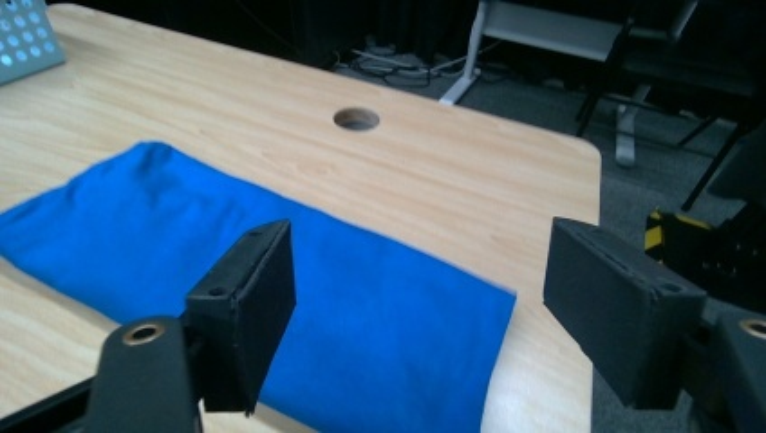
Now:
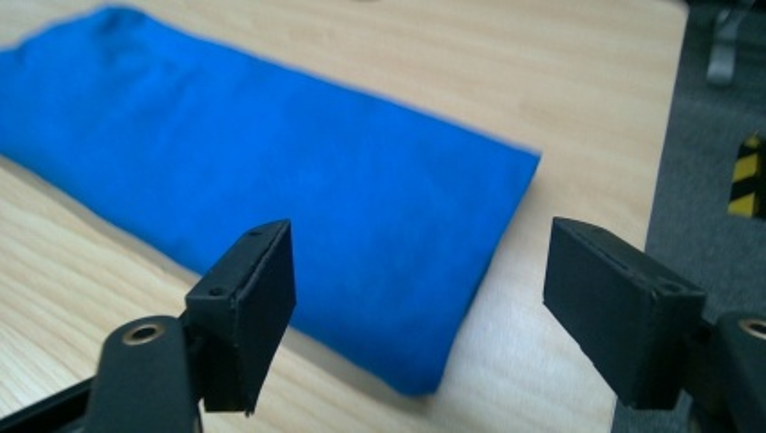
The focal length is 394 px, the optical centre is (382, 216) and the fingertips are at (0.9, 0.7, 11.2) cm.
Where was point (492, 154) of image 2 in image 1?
[481, 291]
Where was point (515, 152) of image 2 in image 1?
[498, 289]
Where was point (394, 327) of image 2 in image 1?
out of view
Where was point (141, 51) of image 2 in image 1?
[175, 183]
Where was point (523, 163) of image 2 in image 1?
[504, 300]
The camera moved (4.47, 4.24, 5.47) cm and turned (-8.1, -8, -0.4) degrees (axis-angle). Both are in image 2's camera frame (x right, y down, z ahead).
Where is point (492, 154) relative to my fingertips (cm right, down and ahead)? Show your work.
Match in image 1: (481, 291)
Lens distortion: small
Without the rotation = (481, 291) rotated by (8.1, 8, 0.4) degrees = (539, 237)
Disparity in y = 237 - 154 = 83 px
Pixels from centre = 237 - 216 = 21 px
Depth = (focal length * move down - pixels from centre * move ahead) / disparity = (394 * 4.24 - 21 * 5.47) / 83 = (1670.56 - 114.87) / 83 = 1555.69 / 83 = 18.7 cm
Right of the camera = (x - centre x) * depth / focal length = (492 - 382) * 18.7 / 394 = 5.2 cm
Down from the camera = (y - centre y) * depth / focal length = (154 - 216) * 18.7 / 394 = -2.9 cm
From the fingertips = (right, down, depth) - fingertips = (5.2, -2.9, 18.7) - (0.9, 0.7, 11.2) = (4.3, -3.6, 7.5) cm
Would the fingertips close on that exact spot? no
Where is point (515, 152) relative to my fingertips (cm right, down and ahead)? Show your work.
Match in image 1: (498, 289)
Lens distortion: small
Without the rotation = (498, 289) rotated by (8.1, 8, 0.4) degrees = (558, 236)
Disparity in y = 236 - 152 = 84 px
Pixels from centre = 236 - 216 = 20 px
Depth = (focal length * move down - pixels from centre * move ahead) / disparity = (394 * 4.24 - 20 * 5.47) / 84 = (1670.56 - 109.4) / 84 = 1561.16 / 84 = 18.6 cm
Right of the camera = (x - centre x) * depth / focal length = (515 - 382) * 18.6 / 394 = 6.3 cm
Down from the camera = (y - centre y) * depth / focal length = (152 - 216) * 18.6 / 394 = -3.0 cm
From the fingertips = (right, down, depth) - fingertips = (6.3, -3.0, 18.6) - (0.9, 0.7, 11.2) = (5.4, -3.7, 7.4) cm
Would the fingertips close on that exact spot? no
